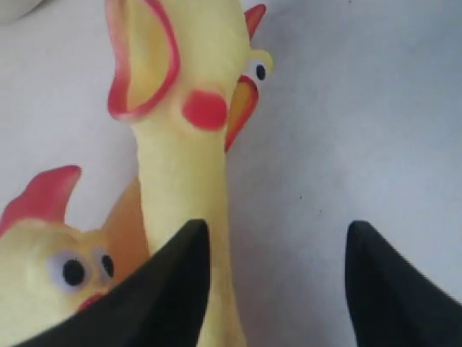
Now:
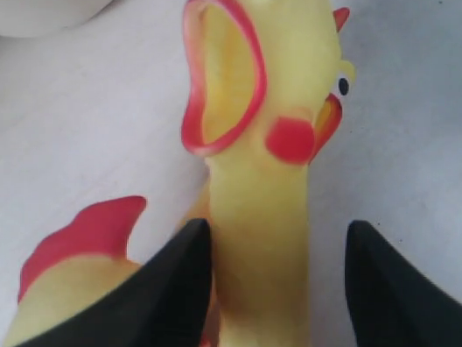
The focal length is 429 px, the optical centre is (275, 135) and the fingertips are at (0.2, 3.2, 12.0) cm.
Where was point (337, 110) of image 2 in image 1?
[254, 92]
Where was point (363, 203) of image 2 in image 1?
[287, 180]
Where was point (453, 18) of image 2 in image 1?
[362, 15]
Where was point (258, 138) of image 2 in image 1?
[176, 108]
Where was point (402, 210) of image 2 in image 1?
[322, 184]
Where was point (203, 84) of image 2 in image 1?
[127, 62]
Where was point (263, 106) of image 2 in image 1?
[178, 80]
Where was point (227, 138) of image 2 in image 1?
[147, 105]
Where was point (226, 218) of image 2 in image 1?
[151, 178]
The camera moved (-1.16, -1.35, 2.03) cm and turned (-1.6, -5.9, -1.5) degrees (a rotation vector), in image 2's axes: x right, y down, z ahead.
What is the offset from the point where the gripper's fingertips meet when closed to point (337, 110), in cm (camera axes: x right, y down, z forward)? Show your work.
Same point in image 1: (254, 92)
Lens distortion: small
Corrected for the turn = (254, 92) rotated by (1.6, 5.9, 1.5) degrees = (300, 80)
Disparity in x = 300 - 337 = -37 px
Pixels from centre = 300 - 275 = 25 px
Depth = (focal length * move right - pixels from centre * move ahead) / disparity = (429 * (-1.16) - 25 * 2.03) / (-37) = (-497.64 - 50.75) / (-37) = -548.39 / (-37) = 14.8 cm
Right of the camera = (x - centre x) * depth / focal length = (337 - 275) * 14.8 / 429 = 2.1 cm
Down from the camera = (y - centre y) * depth / focal length = (110 - 135) * 14.8 / 429 = -0.9 cm
From the fingertips = (right, down, depth) - fingertips = (2.1, -0.9, 14.8) - (0.2, 3.2, 12.0) = (1.9, -4.1, 2.8) cm
Would closing now pinch that exact spot? no
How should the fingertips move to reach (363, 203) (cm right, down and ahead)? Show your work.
Same point in image 1: (287, 180)
Lens distortion: small
Corrected for the turn = (287, 180) rotated by (1.6, 5.9, 1.5) degrees = (330, 169)
Disparity in y = 169 - 203 = -34 px
Pixels from centre = 169 - 135 = 34 px
Depth = (focal length * move down - pixels from centre * move ahead) / disparity = (429 * (-1.35) - 34 * 2.03) / (-34) = (-579.15 - 69.02) / (-34) = -648.17 / (-34) = 19.1 cm
Right of the camera = (x - centre x) * depth / focal length = (363 - 275) * 19.1 / 429 = 3.9 cm
Down from the camera = (y - centre y) * depth / focal length = (203 - 135) * 19.1 / 429 = 3.0 cm
From the fingertips = (right, down, depth) - fingertips = (3.9, 3.0, 19.1) - (0.2, 3.2, 12.0) = (3.7, -0.2, 7.1) cm
Would closing now pinch that exact spot? no
